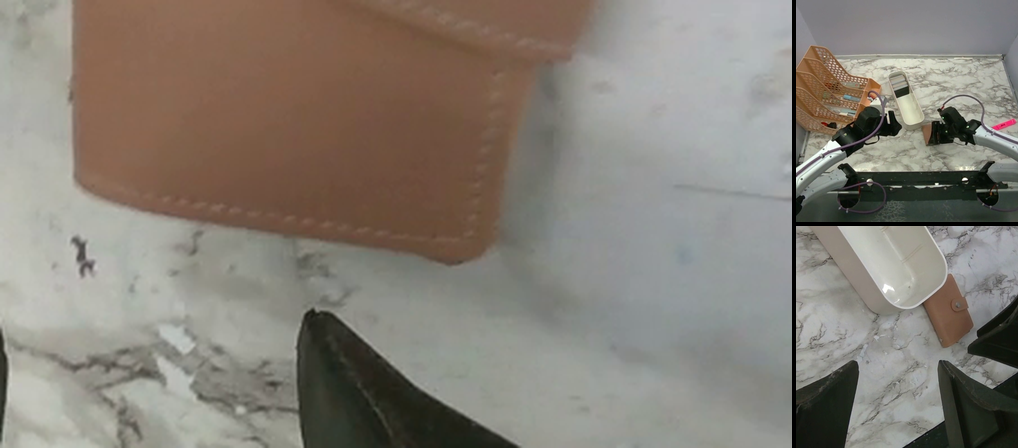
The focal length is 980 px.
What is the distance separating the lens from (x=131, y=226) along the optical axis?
0.193 m

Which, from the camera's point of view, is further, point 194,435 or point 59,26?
point 194,435

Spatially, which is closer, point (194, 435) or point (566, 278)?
point (566, 278)

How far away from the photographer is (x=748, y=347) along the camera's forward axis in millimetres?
173

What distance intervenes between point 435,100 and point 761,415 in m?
0.079

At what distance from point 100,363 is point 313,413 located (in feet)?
0.332

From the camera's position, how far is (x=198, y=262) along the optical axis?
193 millimetres

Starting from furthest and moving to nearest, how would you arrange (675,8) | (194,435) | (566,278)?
(194,435)
(566,278)
(675,8)

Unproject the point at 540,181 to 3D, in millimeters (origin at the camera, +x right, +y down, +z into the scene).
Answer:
(23, -7, 169)

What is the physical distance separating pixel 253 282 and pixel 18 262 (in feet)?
0.184

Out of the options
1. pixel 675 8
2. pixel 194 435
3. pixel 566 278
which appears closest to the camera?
pixel 675 8

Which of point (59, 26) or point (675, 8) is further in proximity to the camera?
point (59, 26)

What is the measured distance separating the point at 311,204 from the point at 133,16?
41 millimetres

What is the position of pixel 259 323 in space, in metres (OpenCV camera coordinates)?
(-0.028, 0.020, 0.195)

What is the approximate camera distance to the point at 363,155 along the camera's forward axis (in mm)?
151

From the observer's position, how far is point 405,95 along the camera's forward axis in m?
0.148

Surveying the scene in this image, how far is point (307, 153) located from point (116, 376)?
89 mm

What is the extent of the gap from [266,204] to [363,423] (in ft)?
0.214

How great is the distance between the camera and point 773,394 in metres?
0.176

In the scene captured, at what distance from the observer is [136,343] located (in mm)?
206

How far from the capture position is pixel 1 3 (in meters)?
0.178

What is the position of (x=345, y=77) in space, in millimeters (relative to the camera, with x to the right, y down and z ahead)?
(-8, -22, 147)

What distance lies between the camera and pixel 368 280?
185 mm
